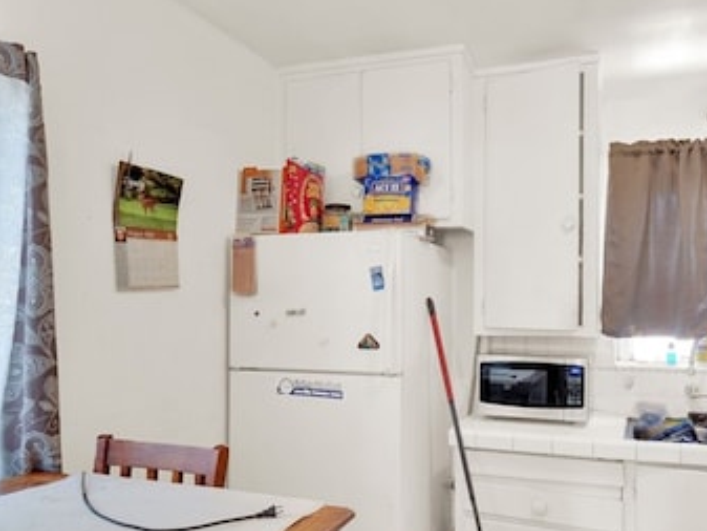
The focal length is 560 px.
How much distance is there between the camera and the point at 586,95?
229 cm

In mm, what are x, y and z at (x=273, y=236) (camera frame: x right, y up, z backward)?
(-294, 110, -2322)

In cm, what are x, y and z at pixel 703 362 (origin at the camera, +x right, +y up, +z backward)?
(156, -43, -223)

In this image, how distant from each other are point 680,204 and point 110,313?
7.68 ft

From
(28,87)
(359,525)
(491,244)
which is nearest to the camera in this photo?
(28,87)

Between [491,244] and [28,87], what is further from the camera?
[491,244]

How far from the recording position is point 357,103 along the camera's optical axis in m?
2.57

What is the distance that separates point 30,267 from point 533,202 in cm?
180

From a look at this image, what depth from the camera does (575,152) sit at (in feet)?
7.50

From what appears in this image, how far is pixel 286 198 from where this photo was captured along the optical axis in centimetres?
243

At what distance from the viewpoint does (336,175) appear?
103 inches

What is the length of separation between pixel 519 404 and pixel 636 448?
505 millimetres

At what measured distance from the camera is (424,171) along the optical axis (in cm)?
240

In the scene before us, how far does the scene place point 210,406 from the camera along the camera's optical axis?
231cm

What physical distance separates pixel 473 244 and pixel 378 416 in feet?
3.19

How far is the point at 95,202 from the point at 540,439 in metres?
1.71

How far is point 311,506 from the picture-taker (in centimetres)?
127

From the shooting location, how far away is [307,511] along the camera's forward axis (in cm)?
124

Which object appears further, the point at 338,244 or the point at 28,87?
the point at 338,244

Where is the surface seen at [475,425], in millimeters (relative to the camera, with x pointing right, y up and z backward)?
(511, -660, -2208)

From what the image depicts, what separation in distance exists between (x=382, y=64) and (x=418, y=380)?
1387 millimetres

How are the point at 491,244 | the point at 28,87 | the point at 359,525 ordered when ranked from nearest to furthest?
the point at 28,87 → the point at 359,525 → the point at 491,244
